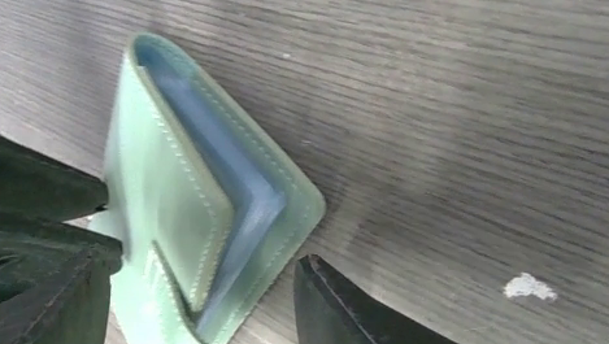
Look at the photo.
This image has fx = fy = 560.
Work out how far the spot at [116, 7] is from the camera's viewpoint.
Roughly 18.5 centimeters from the viewpoint.

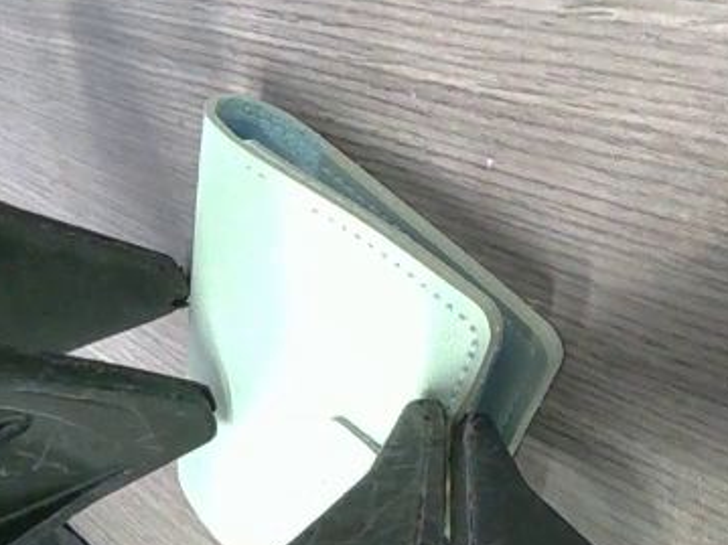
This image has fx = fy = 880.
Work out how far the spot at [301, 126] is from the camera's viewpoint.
Roughly 16.5 centimeters from the viewpoint.

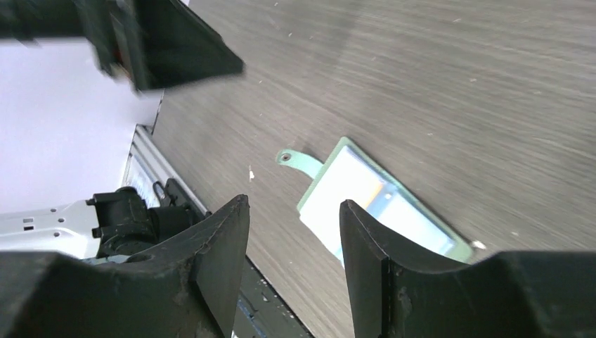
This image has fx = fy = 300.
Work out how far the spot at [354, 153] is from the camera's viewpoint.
Roughly 30.7 centimeters from the viewpoint.

